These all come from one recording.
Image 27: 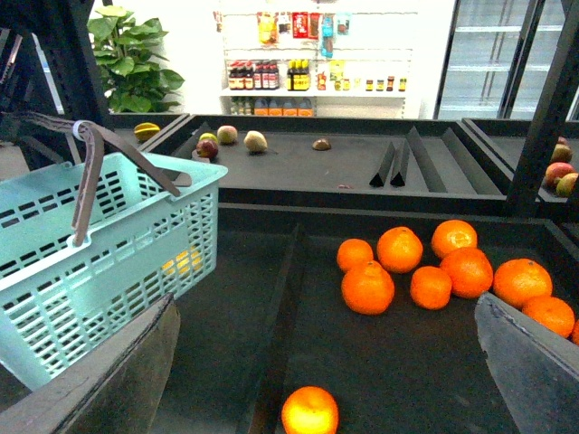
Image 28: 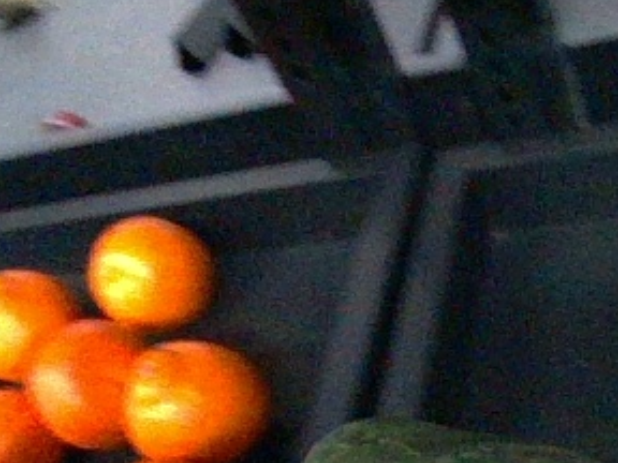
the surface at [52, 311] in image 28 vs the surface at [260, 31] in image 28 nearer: surface at [260, 31] in image 28
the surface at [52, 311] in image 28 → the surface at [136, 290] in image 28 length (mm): 93
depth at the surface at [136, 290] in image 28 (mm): 666
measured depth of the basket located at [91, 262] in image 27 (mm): 406
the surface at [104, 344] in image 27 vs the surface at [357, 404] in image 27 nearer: surface at [104, 344] in image 27
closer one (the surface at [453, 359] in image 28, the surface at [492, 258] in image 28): surface at [453, 359] in image 28
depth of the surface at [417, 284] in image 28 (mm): 548
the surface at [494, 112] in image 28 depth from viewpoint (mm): 587
